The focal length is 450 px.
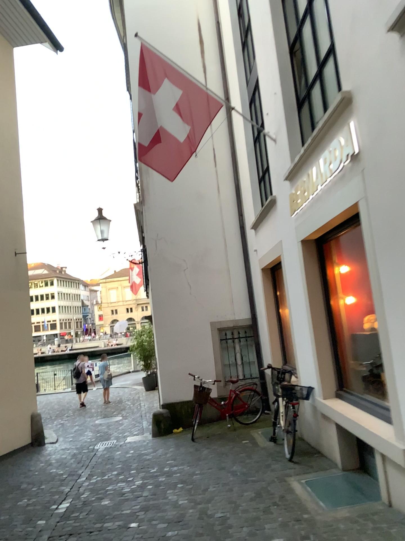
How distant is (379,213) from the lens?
11.0 feet

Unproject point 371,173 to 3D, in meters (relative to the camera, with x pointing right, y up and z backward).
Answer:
(1.27, 0.68, -3.36)

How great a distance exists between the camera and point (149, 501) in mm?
4730

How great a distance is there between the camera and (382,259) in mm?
3393

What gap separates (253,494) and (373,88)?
12.5 feet

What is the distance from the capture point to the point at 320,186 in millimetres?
4383

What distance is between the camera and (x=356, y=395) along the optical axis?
4492 millimetres

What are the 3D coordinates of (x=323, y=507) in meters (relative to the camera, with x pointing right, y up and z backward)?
(1.06, -2.12, -3.93)

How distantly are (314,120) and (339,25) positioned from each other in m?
1.27

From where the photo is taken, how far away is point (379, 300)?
3.45 m

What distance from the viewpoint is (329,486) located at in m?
4.32

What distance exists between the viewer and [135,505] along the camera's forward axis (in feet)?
15.4

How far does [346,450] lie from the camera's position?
4.59m

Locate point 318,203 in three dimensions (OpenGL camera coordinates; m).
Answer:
(1.17, 0.61, -4.48)
